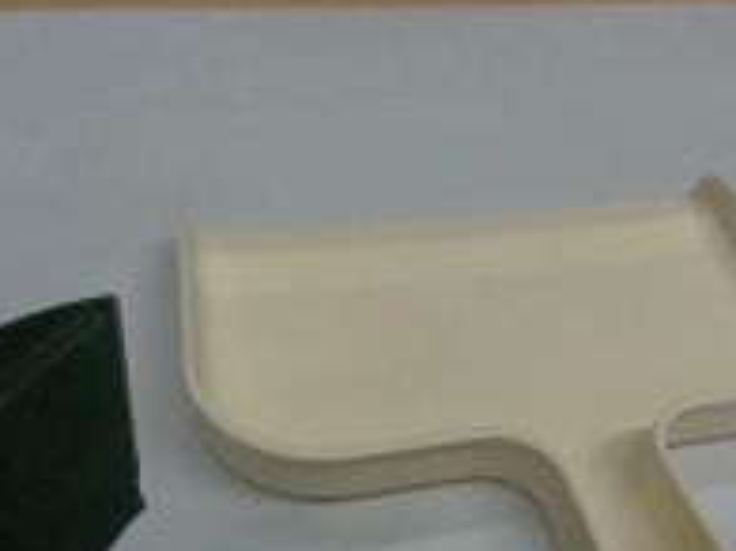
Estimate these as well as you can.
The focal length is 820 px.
Camera distance of the dustpan near (x=507, y=341), in metres? A rough figure will do. Answer: 0.22 metres
The point at (x=334, y=341) and the point at (x=266, y=100): which of them is farther from the lens? Answer: the point at (x=266, y=100)
Work out how far the point at (x=526, y=32) is from the camera's viewpoint. Report lengths in metres. A rough figure will do. Answer: 0.39 metres
Which one is less deep in the scene, the point at (x=707, y=367) or the point at (x=326, y=96)? Answer: the point at (x=707, y=367)
